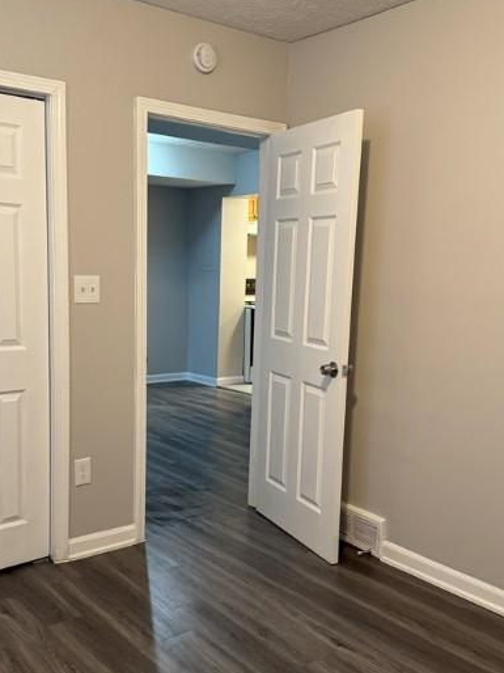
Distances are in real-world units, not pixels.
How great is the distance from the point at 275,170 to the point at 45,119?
3.84ft

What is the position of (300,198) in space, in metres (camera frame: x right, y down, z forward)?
(0.23, -0.65, 3.28)

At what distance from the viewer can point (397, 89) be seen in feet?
10.2

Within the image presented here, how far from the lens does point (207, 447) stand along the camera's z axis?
16.7ft

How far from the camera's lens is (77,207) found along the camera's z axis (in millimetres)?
2929

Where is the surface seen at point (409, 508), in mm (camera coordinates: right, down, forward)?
(712, 784, 3099)

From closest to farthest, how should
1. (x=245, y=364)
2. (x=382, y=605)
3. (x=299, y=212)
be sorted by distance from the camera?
(x=382, y=605) → (x=299, y=212) → (x=245, y=364)

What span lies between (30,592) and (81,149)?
1.87 m

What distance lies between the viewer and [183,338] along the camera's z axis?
8.21 meters

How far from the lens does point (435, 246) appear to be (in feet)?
9.73

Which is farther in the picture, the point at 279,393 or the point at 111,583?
the point at 279,393

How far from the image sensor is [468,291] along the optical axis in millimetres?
2844

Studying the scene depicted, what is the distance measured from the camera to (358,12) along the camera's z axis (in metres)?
3.15

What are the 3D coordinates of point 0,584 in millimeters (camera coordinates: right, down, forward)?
(-1067, 1053, 2802)

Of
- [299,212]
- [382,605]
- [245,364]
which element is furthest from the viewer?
[245,364]

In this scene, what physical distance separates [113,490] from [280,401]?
0.95 m

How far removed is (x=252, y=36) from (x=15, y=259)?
5.36 ft

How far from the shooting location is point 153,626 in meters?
2.52

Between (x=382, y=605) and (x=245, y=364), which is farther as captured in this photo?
(x=245, y=364)

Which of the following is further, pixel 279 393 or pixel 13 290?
pixel 279 393

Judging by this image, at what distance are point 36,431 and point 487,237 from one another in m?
2.07

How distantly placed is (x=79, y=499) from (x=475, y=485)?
1.74m

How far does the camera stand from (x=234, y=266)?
7.79 metres
